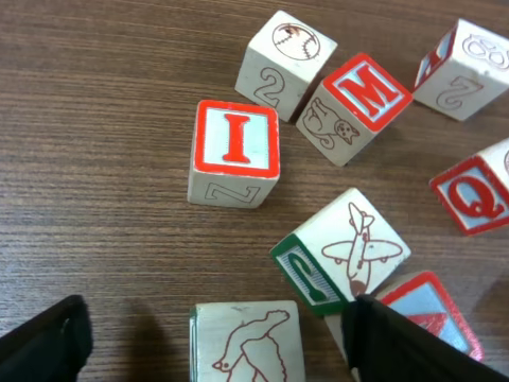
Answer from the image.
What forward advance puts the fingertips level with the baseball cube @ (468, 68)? 9.6cm
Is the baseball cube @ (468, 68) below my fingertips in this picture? No
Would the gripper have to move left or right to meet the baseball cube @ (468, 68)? Right
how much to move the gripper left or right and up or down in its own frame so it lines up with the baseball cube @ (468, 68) 11.4cm right; 5.4cm up
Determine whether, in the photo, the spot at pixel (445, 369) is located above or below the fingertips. Below
